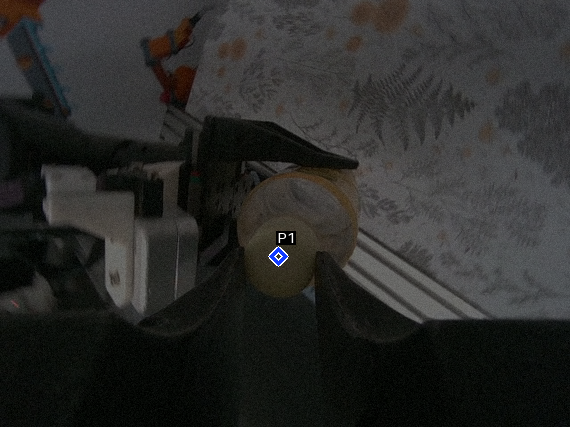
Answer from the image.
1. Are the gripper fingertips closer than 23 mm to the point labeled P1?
yes
